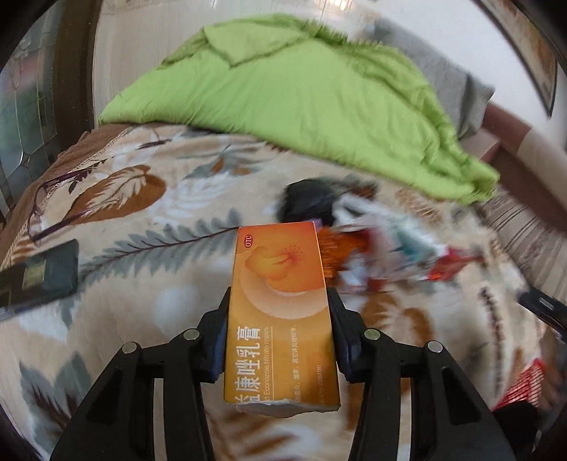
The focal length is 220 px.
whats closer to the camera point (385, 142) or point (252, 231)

Point (252, 231).

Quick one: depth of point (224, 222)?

Approx. 0.239 m.

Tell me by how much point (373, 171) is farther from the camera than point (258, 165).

Approx. 0.112 m.

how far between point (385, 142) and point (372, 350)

Approx. 0.591 m.

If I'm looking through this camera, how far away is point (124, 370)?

Approx. 0.049 m.

